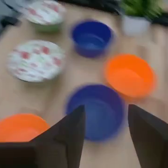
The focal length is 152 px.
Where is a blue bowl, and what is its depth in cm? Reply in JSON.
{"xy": [96, 112], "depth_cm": 32.6}
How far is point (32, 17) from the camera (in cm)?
43.0
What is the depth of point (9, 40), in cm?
41.3
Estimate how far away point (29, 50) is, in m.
0.355
